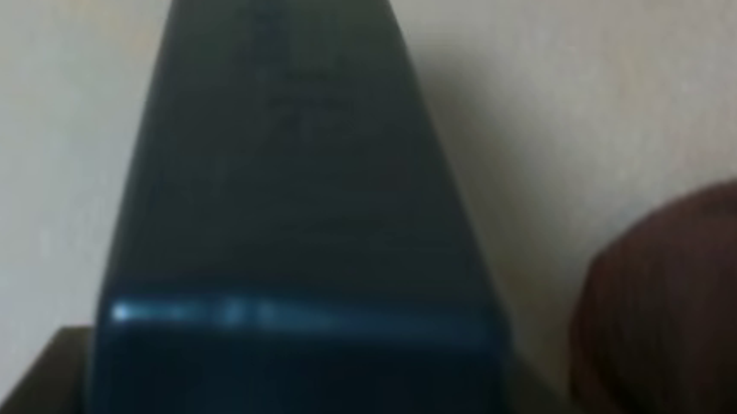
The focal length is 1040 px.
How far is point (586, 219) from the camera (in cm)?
23.2
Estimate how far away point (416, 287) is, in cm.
8.8
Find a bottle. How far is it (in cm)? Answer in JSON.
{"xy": [284, 234], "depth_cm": 9.4}
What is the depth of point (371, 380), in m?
0.087
